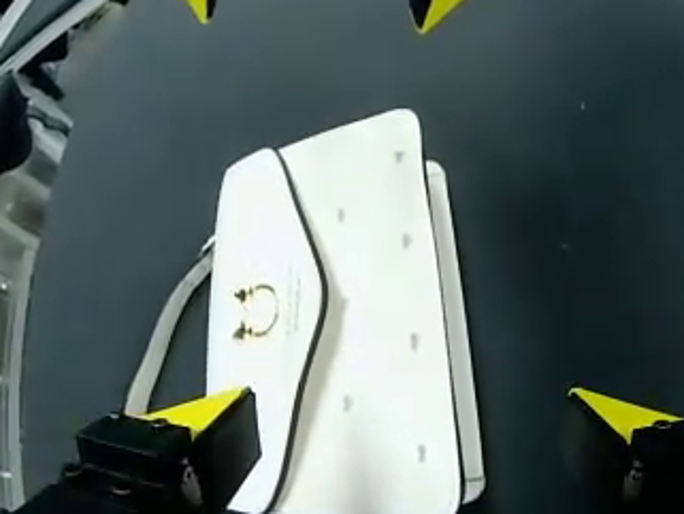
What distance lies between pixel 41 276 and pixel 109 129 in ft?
0.598

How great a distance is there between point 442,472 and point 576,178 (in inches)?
7.46

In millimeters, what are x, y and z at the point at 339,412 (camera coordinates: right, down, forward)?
(-2, 68, 191)

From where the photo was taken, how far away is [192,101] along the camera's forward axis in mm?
414

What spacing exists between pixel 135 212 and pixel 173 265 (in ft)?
0.284

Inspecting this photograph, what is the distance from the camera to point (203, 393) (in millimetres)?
285

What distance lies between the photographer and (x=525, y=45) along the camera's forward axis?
0.297 m

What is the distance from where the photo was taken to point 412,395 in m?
0.181

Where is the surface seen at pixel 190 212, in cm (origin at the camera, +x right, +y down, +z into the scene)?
(-12.4, -3.5, 35.1)

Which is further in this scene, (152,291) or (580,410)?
(152,291)

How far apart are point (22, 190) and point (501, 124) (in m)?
1.997

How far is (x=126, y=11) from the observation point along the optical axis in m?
0.616

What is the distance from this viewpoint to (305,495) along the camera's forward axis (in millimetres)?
184

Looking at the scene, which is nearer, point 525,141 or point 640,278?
point 640,278

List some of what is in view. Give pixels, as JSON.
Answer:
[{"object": "small ring clasp", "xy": [256, 312]}]

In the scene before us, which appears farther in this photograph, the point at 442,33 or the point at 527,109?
the point at 442,33

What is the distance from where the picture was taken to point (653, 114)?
0.240 m

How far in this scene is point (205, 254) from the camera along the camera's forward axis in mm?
321
